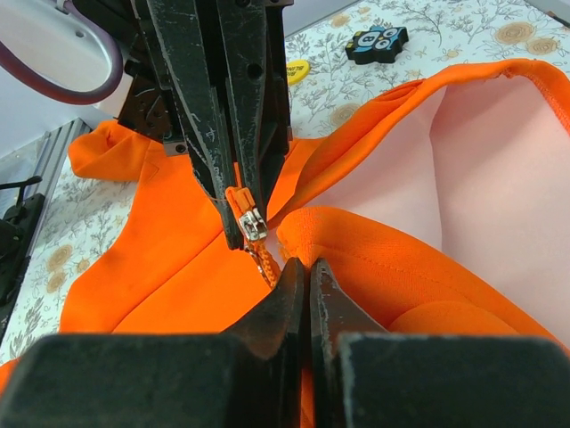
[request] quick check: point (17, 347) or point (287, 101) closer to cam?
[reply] point (287, 101)
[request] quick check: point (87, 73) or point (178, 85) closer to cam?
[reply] point (178, 85)
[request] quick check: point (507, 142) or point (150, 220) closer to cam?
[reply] point (507, 142)
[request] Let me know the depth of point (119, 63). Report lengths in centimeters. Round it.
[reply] 28 centimeters
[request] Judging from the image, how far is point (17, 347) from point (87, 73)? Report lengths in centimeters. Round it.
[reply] 33 centimeters
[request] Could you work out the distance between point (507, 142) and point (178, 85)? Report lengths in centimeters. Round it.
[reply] 28 centimeters
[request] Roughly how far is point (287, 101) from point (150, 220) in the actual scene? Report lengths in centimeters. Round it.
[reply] 28 centimeters
